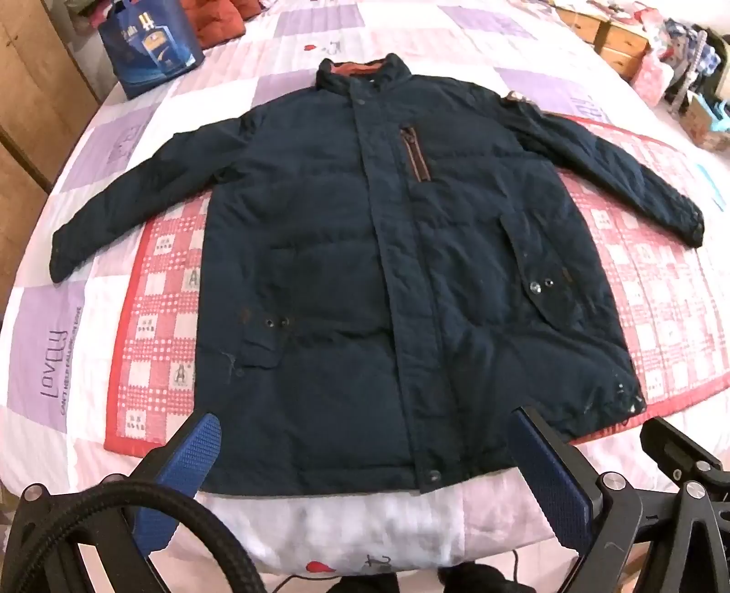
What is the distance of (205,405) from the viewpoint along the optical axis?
321 mm

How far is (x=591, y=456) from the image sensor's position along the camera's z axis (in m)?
0.293

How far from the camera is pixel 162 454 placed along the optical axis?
0.209 feet

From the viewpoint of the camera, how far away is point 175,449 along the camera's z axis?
6.7cm

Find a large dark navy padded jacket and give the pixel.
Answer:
(365, 255)

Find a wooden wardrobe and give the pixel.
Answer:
(27, 114)

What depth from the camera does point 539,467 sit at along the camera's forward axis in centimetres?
7.0

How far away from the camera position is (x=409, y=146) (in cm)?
42.1
